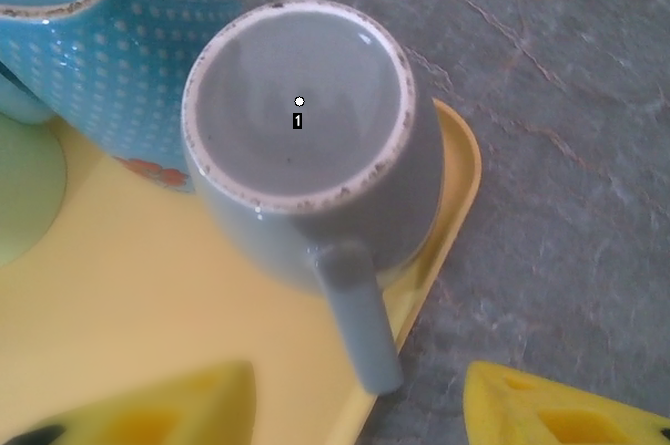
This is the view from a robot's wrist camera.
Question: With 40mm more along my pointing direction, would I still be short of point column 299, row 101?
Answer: Nope.

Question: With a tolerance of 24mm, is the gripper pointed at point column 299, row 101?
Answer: Nope.

